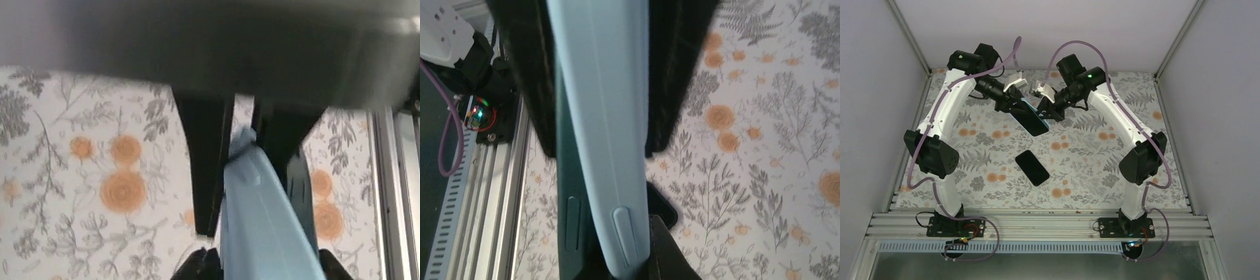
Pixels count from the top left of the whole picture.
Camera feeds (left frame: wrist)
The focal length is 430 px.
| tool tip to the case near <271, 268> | 2.3 centimeters |
